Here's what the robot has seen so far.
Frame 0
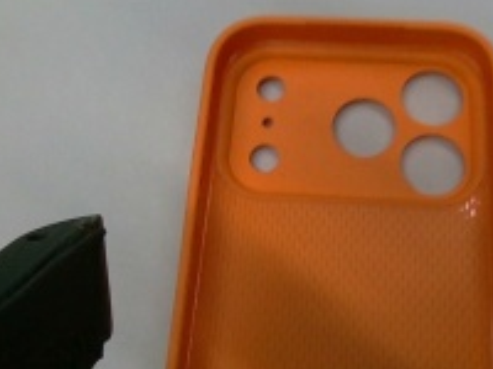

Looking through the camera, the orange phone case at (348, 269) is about 127 millimeters away.
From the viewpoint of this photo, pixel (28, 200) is 147 millimeters away.
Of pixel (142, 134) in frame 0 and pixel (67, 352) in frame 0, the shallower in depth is pixel (67, 352) in frame 0.
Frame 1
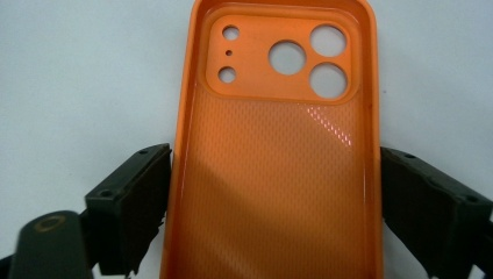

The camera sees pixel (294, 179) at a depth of 88 millimeters.
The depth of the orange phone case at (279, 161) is 90 millimeters.
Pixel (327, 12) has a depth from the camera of 98 millimeters.
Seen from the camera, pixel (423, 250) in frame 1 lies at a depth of 67 millimeters.
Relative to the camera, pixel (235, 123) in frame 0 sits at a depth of 145 millimeters.
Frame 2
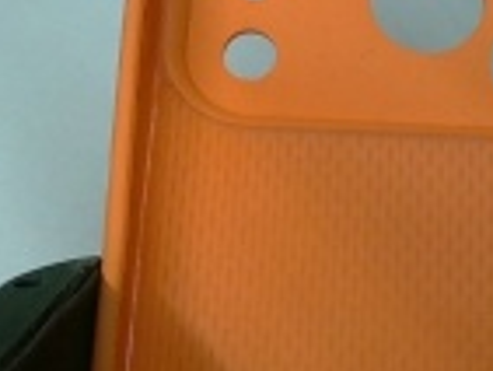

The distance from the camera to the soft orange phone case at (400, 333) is 87 millimeters.
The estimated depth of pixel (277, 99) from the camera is 98 millimeters.
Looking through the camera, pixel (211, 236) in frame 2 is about 93 millimeters away.
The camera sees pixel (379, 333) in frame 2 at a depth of 87 millimeters.
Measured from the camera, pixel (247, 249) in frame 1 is 85 millimeters away.
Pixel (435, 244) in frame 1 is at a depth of 63 millimeters.
